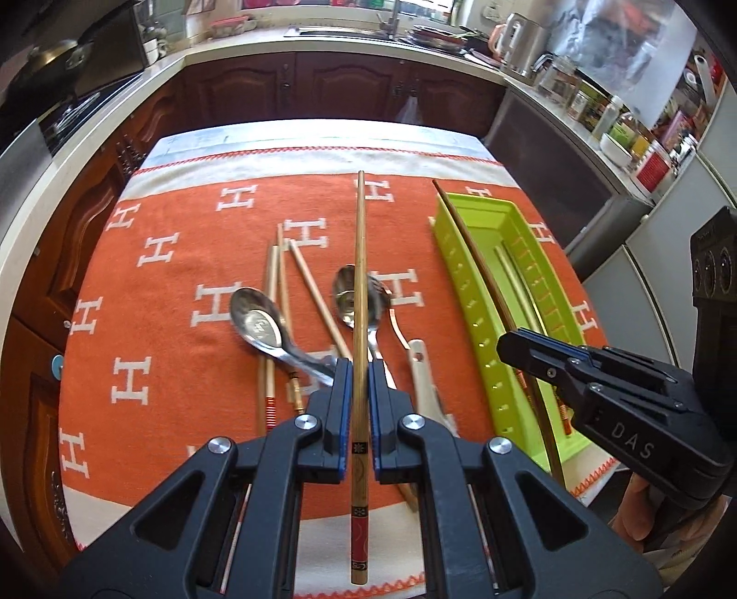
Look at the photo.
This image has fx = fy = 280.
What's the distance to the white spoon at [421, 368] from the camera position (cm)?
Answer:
about 21.0 centimetres
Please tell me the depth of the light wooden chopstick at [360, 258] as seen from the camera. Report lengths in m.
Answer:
about 0.153 metres
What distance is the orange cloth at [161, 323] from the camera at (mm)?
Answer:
about 220 millimetres
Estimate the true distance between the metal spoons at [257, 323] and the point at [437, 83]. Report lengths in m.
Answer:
about 0.977 metres
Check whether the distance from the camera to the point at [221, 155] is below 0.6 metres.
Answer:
yes
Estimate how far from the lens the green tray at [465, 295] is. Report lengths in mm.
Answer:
about 267 millimetres
